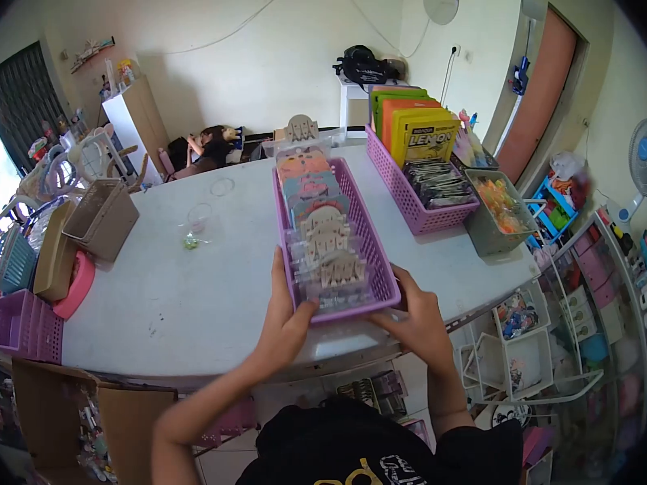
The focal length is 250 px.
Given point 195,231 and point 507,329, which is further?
point 507,329

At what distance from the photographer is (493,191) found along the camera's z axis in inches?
13.94

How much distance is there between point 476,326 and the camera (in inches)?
48.91

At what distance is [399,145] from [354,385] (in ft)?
3.60

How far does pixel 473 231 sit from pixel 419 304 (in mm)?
216

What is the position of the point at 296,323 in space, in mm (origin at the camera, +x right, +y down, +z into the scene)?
(-25, 76, 223)

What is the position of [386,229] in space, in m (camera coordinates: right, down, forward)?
(0.100, -0.020, 0.389)

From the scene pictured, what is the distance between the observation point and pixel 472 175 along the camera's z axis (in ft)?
1.21

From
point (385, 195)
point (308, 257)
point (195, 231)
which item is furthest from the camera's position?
point (385, 195)

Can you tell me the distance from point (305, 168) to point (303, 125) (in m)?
0.07

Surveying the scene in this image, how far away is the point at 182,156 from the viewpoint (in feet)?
6.66

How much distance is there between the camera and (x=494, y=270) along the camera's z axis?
1.136ft

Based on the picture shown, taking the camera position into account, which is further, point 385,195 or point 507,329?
point 507,329

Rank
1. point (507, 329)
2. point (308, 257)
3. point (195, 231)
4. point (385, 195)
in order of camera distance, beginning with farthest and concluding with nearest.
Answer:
point (507, 329), point (385, 195), point (195, 231), point (308, 257)

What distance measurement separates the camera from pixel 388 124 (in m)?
0.37

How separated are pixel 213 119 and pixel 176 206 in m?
2.06

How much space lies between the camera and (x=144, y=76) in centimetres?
142.8

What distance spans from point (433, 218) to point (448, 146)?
139 mm

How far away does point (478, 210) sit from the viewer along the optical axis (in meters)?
0.35

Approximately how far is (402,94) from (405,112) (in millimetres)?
81

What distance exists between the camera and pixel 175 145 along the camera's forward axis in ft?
6.70

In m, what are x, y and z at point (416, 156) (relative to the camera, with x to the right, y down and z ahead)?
(0.151, -0.137, 0.366)
